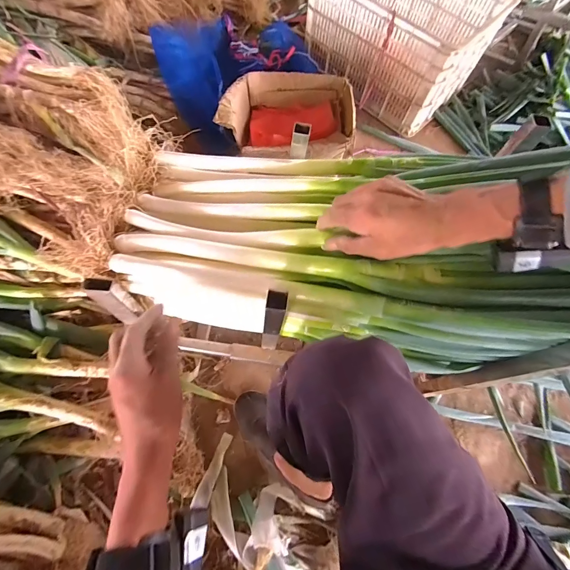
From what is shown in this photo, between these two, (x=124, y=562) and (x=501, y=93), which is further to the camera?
(x=501, y=93)

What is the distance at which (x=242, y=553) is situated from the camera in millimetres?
659

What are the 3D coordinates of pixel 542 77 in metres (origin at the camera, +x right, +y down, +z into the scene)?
(0.978, -0.793, 1.186)

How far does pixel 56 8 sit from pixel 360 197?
1.194m

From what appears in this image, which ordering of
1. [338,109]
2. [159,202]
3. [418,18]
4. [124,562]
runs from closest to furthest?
[124,562], [159,202], [338,109], [418,18]

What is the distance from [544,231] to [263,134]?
2.554 ft

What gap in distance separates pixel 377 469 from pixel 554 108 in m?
1.455

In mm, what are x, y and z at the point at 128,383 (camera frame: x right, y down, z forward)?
(-156, 96, 324)

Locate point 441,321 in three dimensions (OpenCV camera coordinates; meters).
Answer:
(0.180, 0.041, 0.376)

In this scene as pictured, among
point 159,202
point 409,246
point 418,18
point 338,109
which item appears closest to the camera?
point 409,246

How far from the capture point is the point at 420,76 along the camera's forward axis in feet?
3.112

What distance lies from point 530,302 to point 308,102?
95.1 centimetres

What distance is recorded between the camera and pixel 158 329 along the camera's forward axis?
36.4 cm

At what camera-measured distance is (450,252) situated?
382mm

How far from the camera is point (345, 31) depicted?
3.318ft

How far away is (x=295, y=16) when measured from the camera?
1.324 meters

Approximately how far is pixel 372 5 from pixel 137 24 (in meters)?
0.807

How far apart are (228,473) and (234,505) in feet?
0.192

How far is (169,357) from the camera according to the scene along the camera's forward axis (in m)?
0.352

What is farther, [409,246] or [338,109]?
[338,109]

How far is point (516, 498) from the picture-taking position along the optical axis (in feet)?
2.520

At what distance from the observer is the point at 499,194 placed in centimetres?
30.1

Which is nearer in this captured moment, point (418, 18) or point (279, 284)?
point (279, 284)
